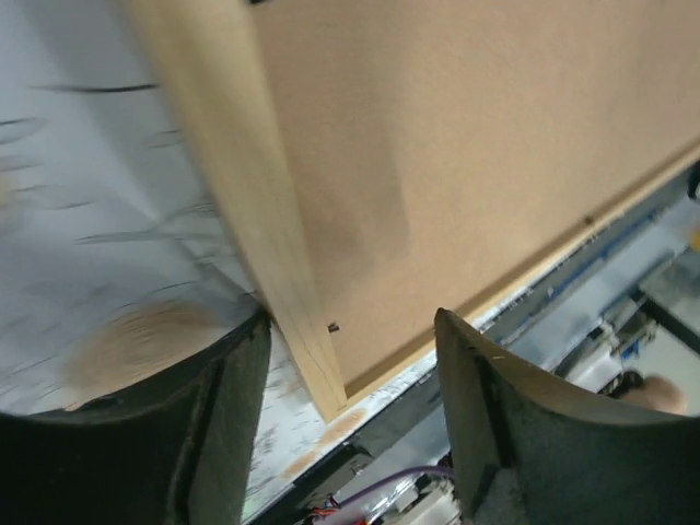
Input: Guess how far the surface at (126, 421) is from the lens. Round it.
Output: Its depth is about 5 cm.
Input: How far apart are the surface at (183, 41) and the surface at (126, 421) in real space, point to point? Round it.
Output: approx 6 cm
Input: The surface at (11, 189) — depth? Round it.
Output: About 7 cm from the camera.
Input: Could you estimate how far the surface at (551, 70) is from the camera? Round it.
Output: Roughly 15 cm from the viewpoint.
Input: What's the camera depth reading for the surface at (30, 51)? Round it.
Output: Maybe 6 cm.
